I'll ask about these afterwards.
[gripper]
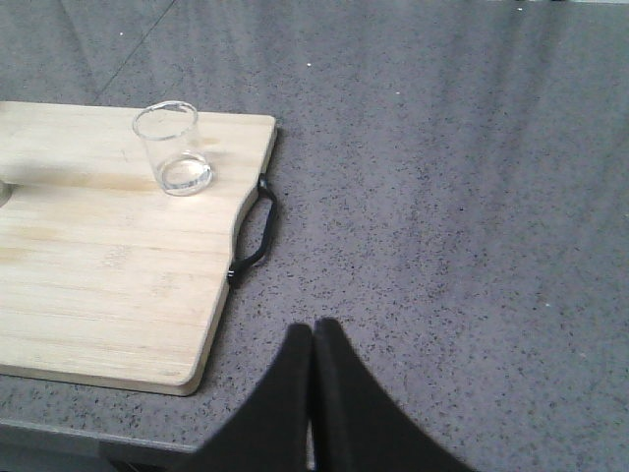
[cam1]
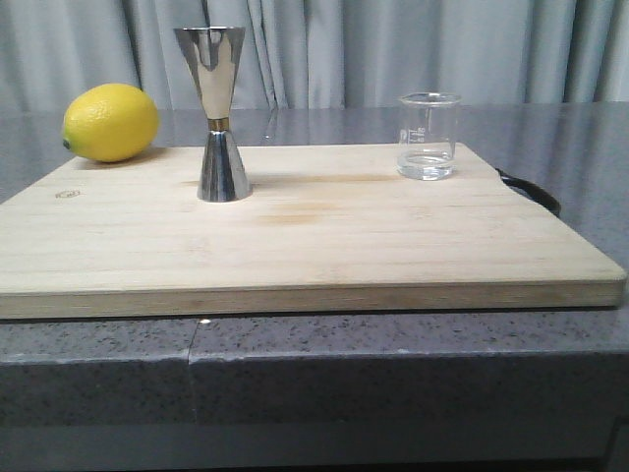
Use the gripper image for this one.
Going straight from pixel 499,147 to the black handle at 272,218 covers 23 centimeters.
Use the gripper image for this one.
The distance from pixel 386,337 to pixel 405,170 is 17 centimeters.
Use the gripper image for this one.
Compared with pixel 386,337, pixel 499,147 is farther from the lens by 13 centimeters.
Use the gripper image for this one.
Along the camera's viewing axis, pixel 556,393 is 29 centimeters out.
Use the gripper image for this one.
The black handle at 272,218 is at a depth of 38 centimeters.
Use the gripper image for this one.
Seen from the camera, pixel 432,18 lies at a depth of 64 centimeters.
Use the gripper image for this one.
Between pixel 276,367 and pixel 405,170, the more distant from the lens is pixel 405,170.
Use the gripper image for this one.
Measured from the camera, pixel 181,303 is 32 centimeters away.
